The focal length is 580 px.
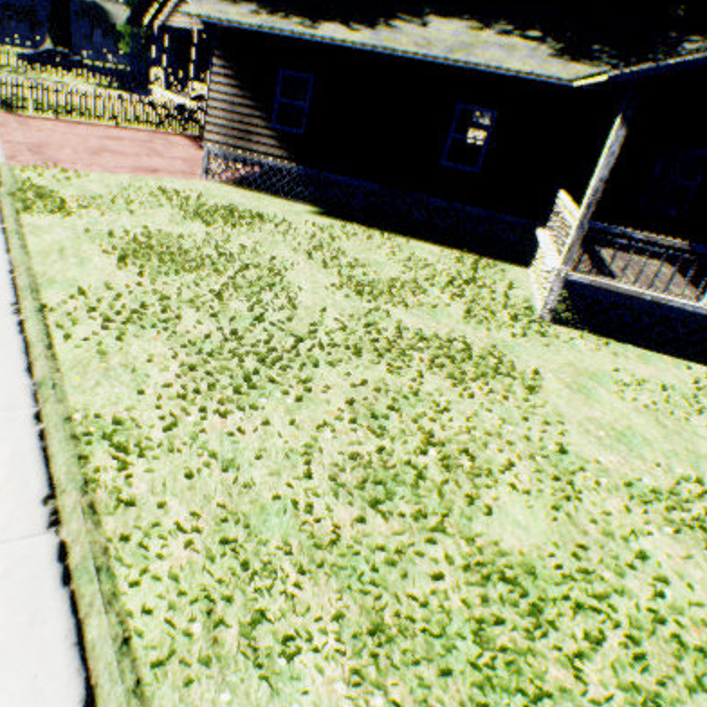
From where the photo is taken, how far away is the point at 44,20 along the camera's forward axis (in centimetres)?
6280

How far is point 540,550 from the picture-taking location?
590 cm

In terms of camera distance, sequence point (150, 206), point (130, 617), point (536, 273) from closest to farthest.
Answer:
point (130, 617) < point (150, 206) < point (536, 273)

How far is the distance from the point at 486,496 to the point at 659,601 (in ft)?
5.43

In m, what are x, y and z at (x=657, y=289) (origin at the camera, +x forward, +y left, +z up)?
(12.42, -5.84, 1.30)

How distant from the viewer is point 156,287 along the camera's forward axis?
9.24 meters

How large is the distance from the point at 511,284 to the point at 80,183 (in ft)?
36.4

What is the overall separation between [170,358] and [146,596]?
371 cm

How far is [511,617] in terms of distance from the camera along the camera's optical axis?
504 centimetres

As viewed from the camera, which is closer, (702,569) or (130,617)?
(130,617)

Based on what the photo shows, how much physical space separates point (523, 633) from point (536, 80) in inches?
507

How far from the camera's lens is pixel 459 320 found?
1124cm

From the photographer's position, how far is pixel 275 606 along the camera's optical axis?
444cm

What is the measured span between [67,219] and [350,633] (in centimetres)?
1015

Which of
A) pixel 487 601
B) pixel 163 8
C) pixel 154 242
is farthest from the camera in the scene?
pixel 163 8

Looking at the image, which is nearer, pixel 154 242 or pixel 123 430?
pixel 123 430

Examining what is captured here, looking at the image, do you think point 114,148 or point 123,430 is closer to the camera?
point 123,430

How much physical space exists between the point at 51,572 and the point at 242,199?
13.8m

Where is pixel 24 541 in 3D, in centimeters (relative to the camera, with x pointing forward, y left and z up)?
(414, 254, -145)

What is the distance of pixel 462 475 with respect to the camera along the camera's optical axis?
6.68 m

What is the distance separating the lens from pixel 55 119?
22024 millimetres

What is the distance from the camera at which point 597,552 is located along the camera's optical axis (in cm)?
611

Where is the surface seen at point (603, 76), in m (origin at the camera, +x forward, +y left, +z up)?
(10.28, -4.07, 4.66)
